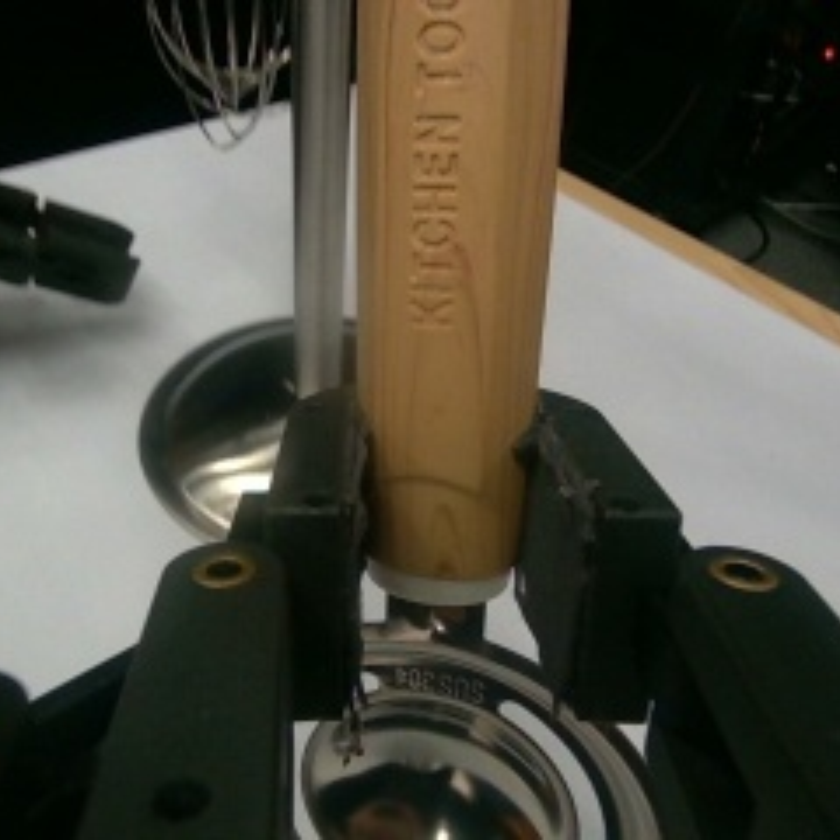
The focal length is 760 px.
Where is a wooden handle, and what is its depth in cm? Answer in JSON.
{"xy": [460, 264], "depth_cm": 8.6}
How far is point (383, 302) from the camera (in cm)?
8.9
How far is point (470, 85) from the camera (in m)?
0.081
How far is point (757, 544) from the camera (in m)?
0.293
